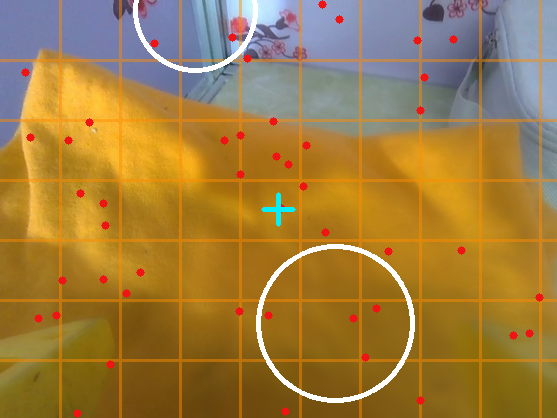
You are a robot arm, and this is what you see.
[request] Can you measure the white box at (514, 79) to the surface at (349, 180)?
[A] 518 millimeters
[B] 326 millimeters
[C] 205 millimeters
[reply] C
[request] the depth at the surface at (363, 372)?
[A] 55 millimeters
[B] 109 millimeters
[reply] B
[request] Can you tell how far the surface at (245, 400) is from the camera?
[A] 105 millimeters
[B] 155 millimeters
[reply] A
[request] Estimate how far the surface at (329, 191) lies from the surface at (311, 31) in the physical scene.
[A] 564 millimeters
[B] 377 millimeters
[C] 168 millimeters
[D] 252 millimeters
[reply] B
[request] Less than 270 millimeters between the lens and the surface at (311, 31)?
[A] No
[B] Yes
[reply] A
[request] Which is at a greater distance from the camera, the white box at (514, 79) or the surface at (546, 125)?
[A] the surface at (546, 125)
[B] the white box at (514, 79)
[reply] B
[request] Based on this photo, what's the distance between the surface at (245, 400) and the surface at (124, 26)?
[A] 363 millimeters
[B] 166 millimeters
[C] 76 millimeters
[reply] A
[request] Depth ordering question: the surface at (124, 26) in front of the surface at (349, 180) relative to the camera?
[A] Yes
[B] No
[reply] B
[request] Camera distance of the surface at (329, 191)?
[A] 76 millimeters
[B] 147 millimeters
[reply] B
